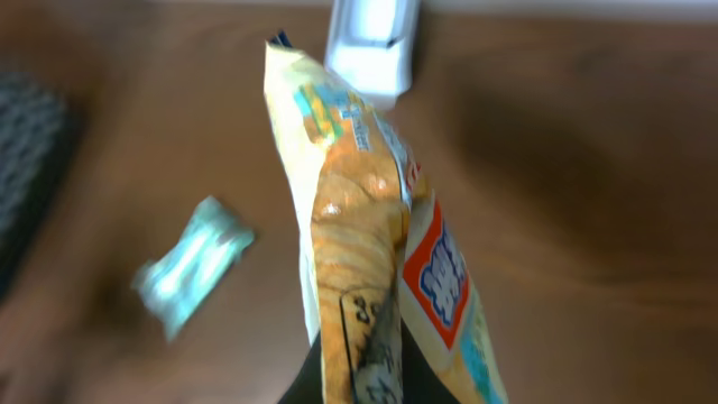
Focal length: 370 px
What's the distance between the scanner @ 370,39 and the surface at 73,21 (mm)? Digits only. 566
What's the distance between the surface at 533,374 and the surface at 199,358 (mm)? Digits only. 348
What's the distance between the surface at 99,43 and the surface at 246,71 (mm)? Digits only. 291
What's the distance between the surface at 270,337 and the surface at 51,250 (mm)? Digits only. 344
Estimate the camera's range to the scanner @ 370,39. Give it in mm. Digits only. 394
